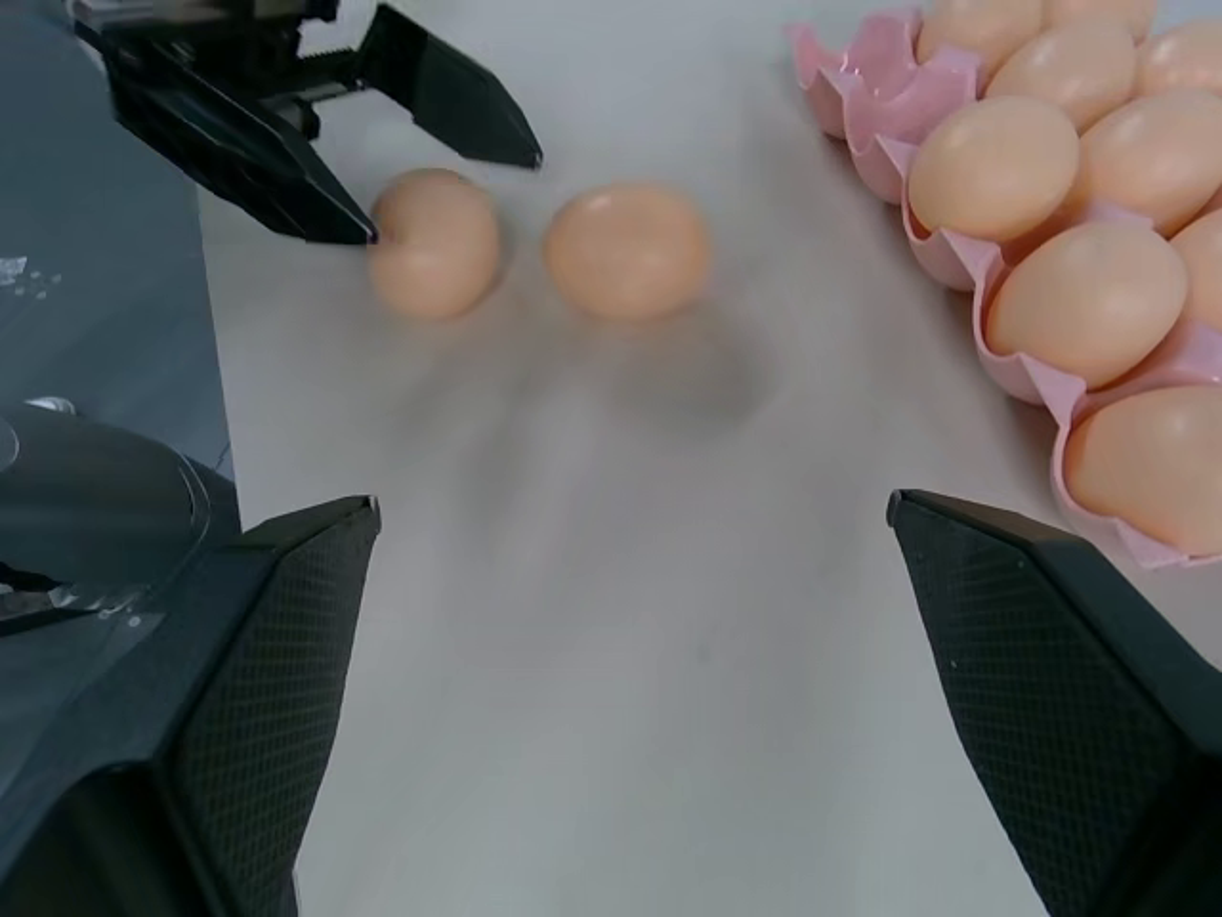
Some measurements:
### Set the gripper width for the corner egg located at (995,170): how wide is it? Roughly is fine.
around 4 cm

